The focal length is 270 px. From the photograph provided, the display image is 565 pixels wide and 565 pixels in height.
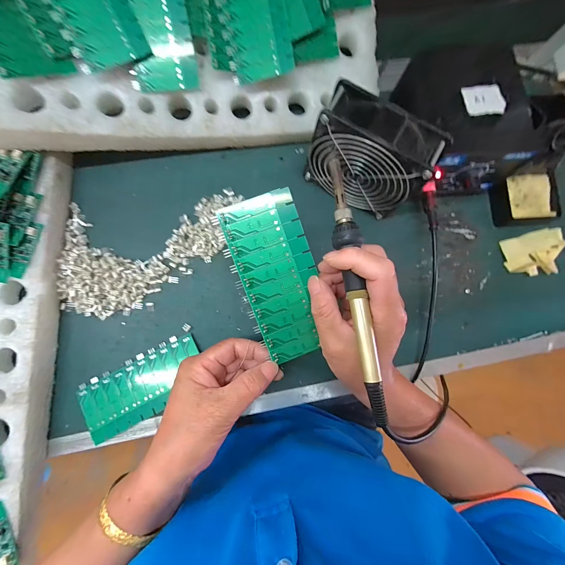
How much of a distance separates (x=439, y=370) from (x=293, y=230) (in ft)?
0.89

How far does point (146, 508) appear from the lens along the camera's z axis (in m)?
0.19

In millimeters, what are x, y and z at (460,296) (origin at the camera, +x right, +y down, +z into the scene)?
(229, 18, 346)

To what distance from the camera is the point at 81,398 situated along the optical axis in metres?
0.30

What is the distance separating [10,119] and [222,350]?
0.30 meters

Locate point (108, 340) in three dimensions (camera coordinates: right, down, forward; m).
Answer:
(-0.204, 0.068, 0.315)

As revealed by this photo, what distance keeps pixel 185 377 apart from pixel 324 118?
0.836 feet

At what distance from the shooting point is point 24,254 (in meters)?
0.29

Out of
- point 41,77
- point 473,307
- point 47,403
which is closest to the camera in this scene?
point 41,77

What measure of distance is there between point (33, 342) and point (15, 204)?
0.486 feet

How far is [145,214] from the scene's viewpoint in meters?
0.34

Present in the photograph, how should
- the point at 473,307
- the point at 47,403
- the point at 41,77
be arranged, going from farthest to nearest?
the point at 473,307 → the point at 47,403 → the point at 41,77

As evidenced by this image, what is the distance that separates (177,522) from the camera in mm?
206

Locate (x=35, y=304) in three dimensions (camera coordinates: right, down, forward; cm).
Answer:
(-26.4, 2.3, 28.7)

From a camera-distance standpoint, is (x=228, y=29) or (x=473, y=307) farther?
(x=473, y=307)

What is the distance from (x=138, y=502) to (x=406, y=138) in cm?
36.4

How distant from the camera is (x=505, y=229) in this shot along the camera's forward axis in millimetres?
354

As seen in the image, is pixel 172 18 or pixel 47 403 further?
pixel 47 403

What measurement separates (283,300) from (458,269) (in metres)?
0.26

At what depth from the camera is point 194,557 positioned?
0.18 m

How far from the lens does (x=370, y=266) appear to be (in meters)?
0.18

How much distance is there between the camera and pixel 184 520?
206 mm
